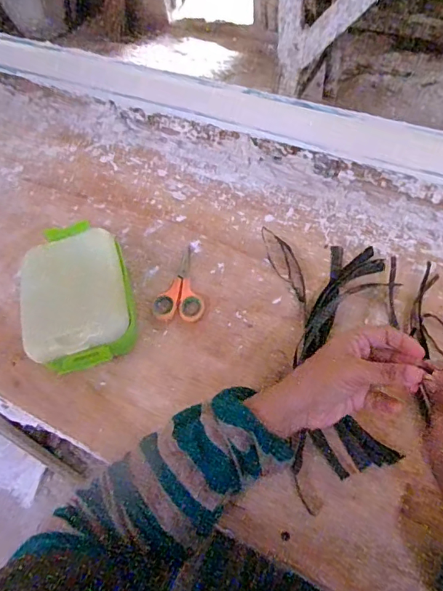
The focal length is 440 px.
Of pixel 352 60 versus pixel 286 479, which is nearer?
pixel 286 479

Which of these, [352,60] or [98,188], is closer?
[98,188]

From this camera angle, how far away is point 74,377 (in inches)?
19.43

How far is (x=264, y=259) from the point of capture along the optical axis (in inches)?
22.80

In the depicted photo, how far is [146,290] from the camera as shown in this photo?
56.4 centimetres

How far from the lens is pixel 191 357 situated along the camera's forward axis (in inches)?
19.95

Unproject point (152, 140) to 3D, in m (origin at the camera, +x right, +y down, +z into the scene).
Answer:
(-0.115, -0.262, 0.742)

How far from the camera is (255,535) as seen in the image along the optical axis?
39.9 centimetres

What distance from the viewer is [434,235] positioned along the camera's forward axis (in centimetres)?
58.2

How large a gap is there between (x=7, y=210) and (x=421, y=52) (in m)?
2.153

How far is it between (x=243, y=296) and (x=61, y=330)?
8.52 inches

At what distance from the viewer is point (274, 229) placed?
0.605 metres

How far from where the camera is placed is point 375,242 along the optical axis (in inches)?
22.89

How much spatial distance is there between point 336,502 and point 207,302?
0.258 m

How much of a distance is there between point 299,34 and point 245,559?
1.471 metres

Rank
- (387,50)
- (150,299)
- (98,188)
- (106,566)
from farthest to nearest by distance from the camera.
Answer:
(387,50) → (98,188) → (150,299) → (106,566)

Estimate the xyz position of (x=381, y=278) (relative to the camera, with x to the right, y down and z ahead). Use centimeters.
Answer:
(19.9, -2.1, 54.7)

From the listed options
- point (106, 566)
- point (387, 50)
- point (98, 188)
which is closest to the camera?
point (106, 566)

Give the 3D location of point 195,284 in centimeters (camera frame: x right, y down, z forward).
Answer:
(-3.3, -1.4, 55.6)

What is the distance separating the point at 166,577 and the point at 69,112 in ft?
2.449

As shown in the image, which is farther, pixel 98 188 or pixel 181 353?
pixel 98 188

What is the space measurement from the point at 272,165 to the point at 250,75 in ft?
6.341

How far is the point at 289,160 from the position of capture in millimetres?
668
